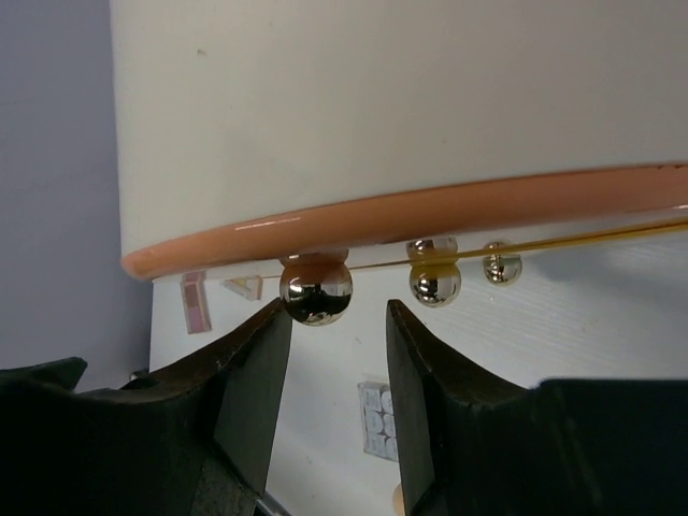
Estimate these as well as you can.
I'm about to grab the chrome knob. How wide is it? Roughly is fine.
2 cm.
